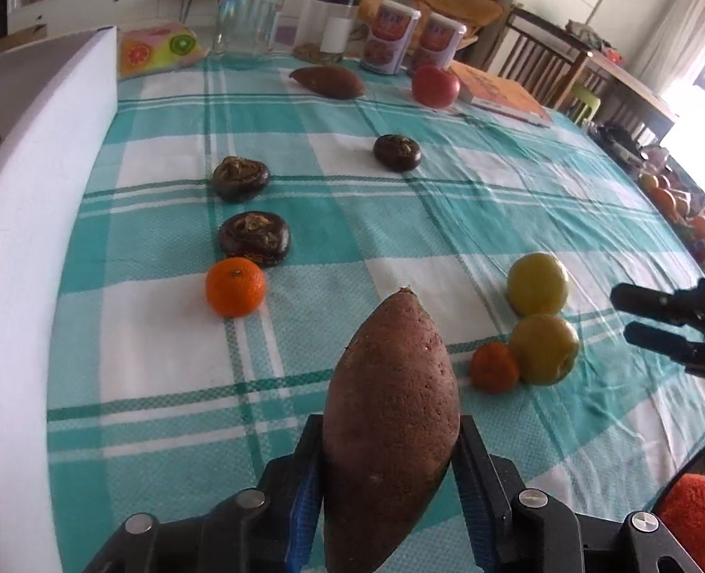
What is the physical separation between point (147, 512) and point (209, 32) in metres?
0.573

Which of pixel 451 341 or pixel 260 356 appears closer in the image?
pixel 260 356

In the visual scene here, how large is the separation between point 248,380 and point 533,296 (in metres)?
0.199

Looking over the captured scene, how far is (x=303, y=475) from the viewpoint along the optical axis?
85mm

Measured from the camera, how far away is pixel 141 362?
18.0 cm

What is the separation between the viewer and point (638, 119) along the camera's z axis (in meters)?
2.295

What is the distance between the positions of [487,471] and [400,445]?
23 millimetres

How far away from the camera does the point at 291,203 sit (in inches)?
11.22

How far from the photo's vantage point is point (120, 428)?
155 mm

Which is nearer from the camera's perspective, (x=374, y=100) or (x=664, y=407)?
(x=664, y=407)

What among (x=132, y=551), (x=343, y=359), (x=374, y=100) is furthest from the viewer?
(x=374, y=100)

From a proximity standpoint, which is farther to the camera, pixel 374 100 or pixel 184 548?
pixel 374 100

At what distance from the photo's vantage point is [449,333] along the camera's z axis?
242mm

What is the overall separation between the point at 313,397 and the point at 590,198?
497mm

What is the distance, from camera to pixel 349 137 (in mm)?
372

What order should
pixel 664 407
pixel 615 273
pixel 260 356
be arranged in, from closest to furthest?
1. pixel 260 356
2. pixel 664 407
3. pixel 615 273

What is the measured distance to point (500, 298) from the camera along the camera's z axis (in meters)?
0.279

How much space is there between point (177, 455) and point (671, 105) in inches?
141.80

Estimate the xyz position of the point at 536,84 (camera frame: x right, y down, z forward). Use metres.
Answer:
(1.067, -1.255, 1.899)

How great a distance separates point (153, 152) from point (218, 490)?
27.7 cm

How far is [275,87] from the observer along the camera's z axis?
0.418m

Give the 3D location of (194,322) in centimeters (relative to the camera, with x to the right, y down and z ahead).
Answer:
(-9.0, 1.9, 20.3)

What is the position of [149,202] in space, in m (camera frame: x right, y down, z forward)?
(-0.151, -0.065, 0.253)
